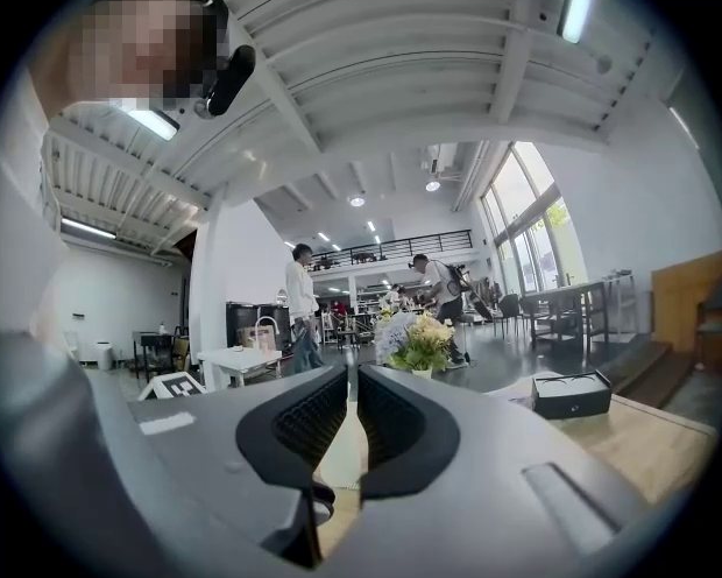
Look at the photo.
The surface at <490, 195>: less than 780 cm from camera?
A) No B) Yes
B
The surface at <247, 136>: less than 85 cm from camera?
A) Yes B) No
B
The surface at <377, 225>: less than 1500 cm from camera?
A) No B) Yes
B
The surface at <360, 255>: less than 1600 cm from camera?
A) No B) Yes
B
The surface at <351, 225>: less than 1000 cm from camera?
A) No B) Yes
B
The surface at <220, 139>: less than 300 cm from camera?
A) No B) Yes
B
